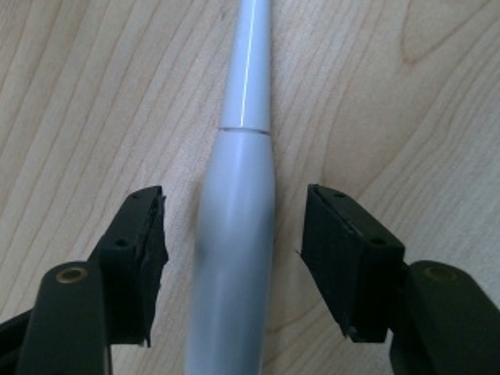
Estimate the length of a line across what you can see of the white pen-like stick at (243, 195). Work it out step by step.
True size: about 2.0 cm
Edge pixels: (201, 191), (274, 198)
Size in pixels = sqrt((274 - 201)^2 + (198 - 191)^2) = 73 px
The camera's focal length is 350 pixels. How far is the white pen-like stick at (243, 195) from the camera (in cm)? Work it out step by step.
Depth = focal length * true size / size in pixels = 350 * 2.0 / 73 = 9.6 cm
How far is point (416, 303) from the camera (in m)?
0.061
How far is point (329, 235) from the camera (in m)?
0.081
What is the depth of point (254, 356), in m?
0.095
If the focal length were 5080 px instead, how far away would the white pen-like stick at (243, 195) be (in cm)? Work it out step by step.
Depth = focal length * true size / size in pixels = 5080 * 2.0 / 73 = 139.2 cm
